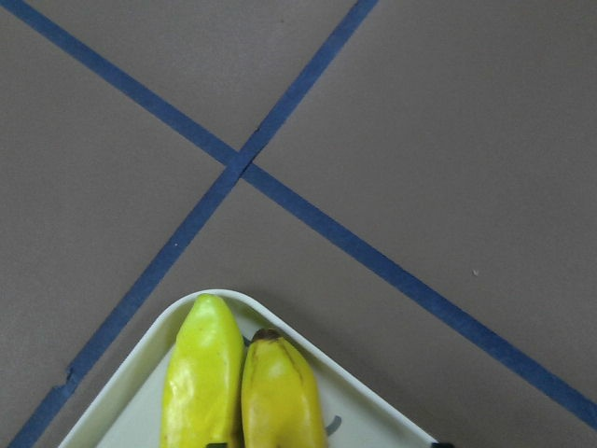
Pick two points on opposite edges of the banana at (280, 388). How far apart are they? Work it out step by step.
Real span ≈ 3.0 cm
Edge pixels: (242, 391), (316, 386)
Apparent span = sqrt((316 - 242)^2 + (391 - 386)^2) = 74 px
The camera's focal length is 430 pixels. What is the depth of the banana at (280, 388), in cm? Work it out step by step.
Depth = focal length * real span / apparent span = 430 * 3.0 / 74 = 17.4 cm
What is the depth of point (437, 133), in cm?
22.3
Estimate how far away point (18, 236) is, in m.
0.227
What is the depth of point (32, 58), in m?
0.248
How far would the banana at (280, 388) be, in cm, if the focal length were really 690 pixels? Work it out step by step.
Depth = focal length * real span / apparent span = 690 * 3.0 / 74 = 28.0 cm
